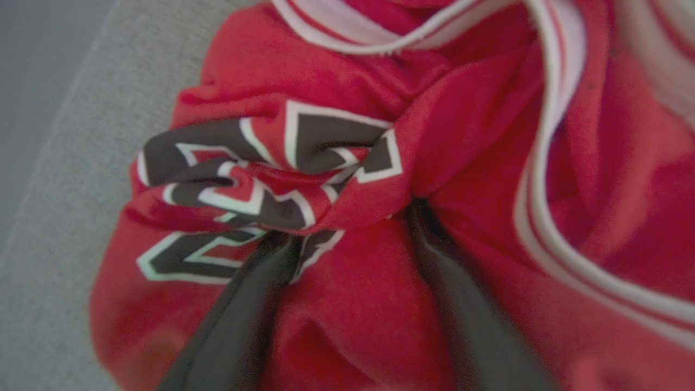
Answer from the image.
From the viewpoint of this photo, the spot at <158, 45> is 0.096 m away.
